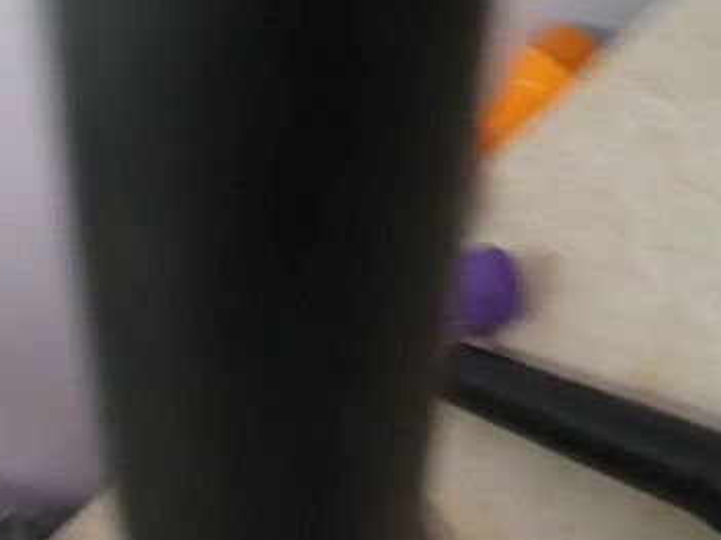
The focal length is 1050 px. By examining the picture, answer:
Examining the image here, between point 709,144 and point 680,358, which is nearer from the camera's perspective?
point 680,358

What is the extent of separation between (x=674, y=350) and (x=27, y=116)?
38.4cm

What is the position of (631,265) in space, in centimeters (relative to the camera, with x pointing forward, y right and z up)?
(55.8, 14.5, 0.2)

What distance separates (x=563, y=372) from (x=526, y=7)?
0.287 m

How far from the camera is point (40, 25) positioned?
1.887ft

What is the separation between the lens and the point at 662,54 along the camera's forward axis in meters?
0.658

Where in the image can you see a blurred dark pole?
(263,259)

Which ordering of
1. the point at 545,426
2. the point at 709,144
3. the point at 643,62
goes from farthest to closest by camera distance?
the point at 643,62, the point at 709,144, the point at 545,426

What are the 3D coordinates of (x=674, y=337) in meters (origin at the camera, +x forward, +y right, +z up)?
(0.512, 0.156, -0.033)

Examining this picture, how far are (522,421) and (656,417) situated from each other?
0.072 metres

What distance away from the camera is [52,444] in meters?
0.696

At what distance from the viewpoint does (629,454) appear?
0.442 m

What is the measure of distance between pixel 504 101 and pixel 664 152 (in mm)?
138

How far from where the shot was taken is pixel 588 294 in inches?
22.13

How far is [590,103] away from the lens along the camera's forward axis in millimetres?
666

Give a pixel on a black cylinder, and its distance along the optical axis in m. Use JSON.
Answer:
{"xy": [654, 454], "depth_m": 0.432}

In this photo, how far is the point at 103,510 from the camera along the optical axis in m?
0.662

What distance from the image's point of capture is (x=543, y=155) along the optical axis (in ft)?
2.160

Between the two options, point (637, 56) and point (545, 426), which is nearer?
point (545, 426)
